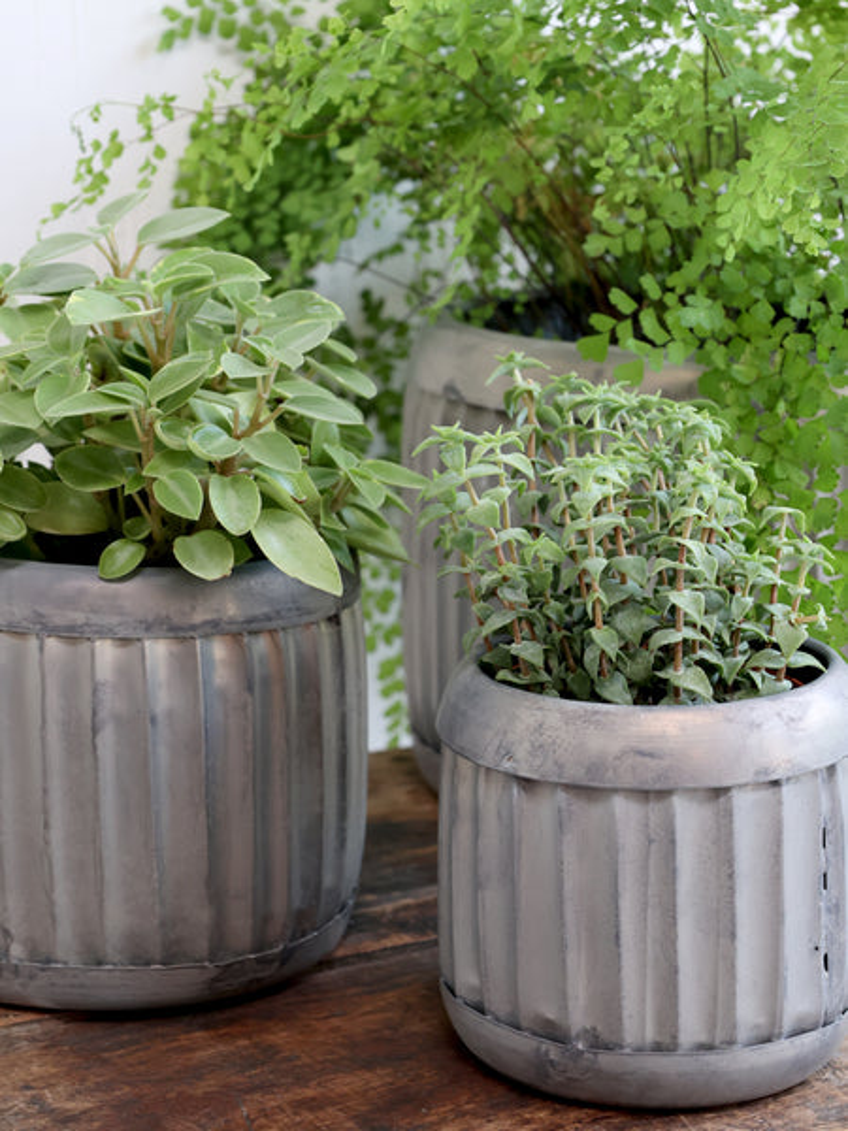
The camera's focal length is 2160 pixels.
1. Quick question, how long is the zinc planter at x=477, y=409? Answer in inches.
7.4 in
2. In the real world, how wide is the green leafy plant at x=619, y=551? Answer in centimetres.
14.8 cm
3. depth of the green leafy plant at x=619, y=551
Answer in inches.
27.9 in
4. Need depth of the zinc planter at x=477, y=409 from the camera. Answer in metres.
0.866 m
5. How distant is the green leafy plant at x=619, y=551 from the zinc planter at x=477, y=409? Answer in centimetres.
17.4 cm
